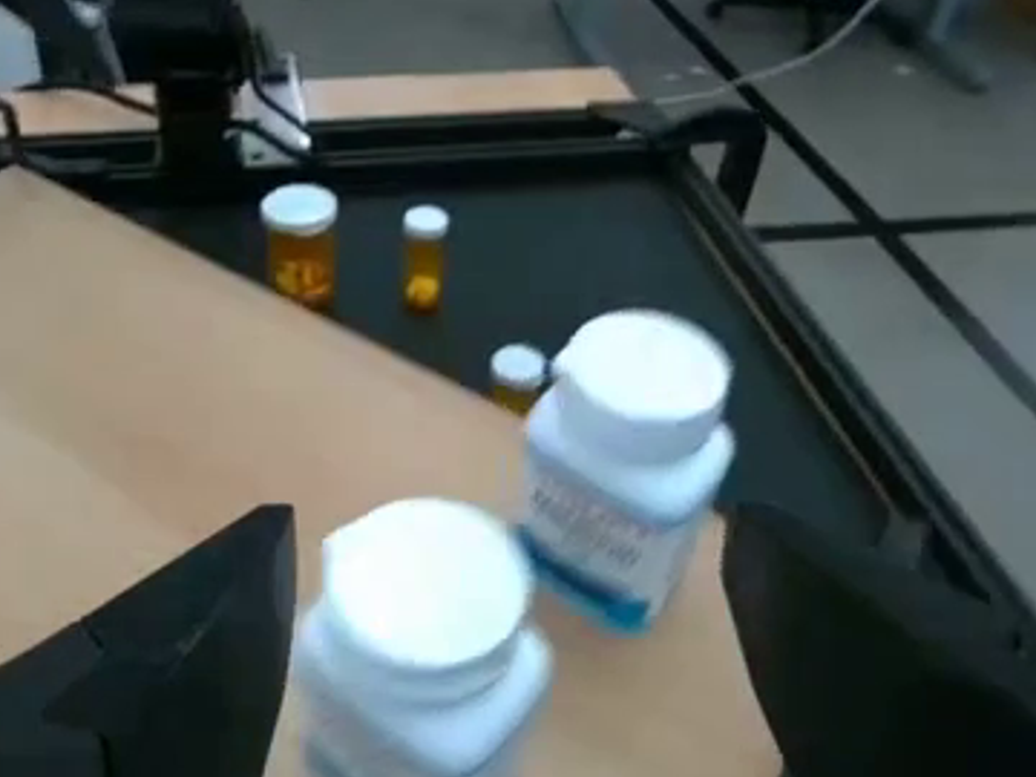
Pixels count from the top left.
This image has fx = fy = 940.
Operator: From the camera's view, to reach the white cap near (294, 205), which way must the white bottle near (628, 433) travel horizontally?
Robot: left
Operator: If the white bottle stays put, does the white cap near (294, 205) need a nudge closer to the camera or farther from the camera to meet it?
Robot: closer
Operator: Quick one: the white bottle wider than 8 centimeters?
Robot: no
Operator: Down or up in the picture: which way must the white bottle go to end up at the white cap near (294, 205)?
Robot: up
